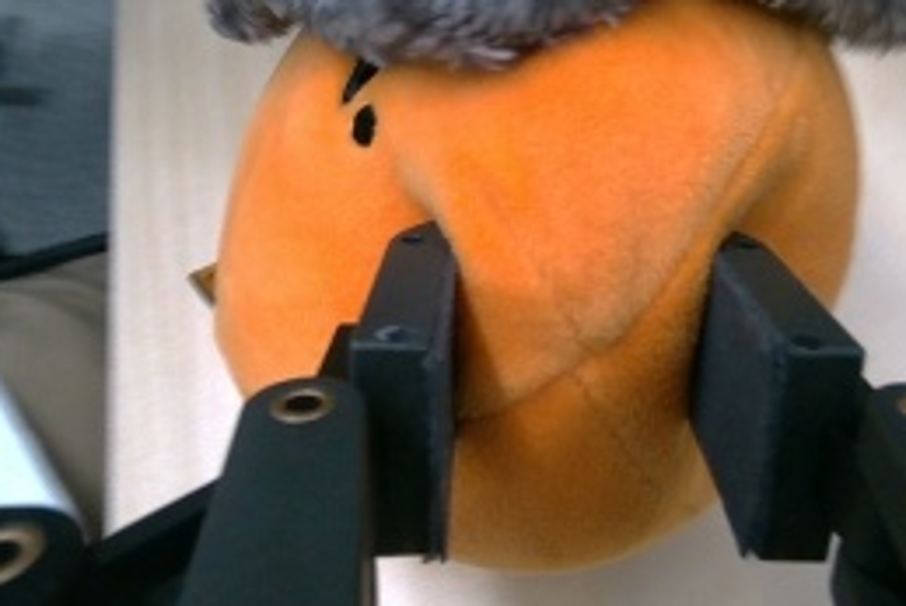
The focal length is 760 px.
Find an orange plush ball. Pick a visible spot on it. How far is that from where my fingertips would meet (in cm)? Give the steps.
Where the fingertips would meet: at (556, 268), depth ≈ 11.2 cm
Orange plush ball: at (659, 138), depth ≈ 8.7 cm
Forward = object depth - fingertip depth = 8.7 - 11.2 = -2.5 cm
Right of the fingertips ≈ 1.0 cm
Down from the fingertips ≈ -1.6 cm
Straight-line distance = √(forward² + right² + down²) = √((-2.5)² + 1.0² + (-1.6)²) = 3.1 cm
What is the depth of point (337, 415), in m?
0.066
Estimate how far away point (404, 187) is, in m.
0.097
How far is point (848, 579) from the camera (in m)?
0.070
